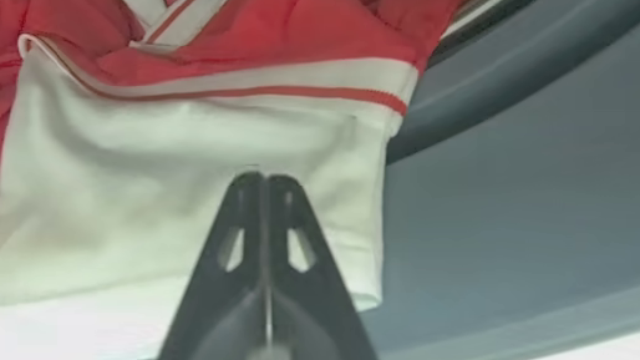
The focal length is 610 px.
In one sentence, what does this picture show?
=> A black gripper points toward a red and white striped piece of cloth that hangs beside a grey surface with a dark curved rim.
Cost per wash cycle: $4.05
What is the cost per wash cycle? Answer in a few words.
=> $4.05 per cycle
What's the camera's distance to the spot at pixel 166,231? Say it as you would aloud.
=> Fifteen centimetres.
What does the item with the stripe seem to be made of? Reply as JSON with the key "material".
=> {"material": "fabric"}
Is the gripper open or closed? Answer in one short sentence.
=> The gripper is closed.
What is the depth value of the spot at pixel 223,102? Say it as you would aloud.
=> Seventeen centimetres.
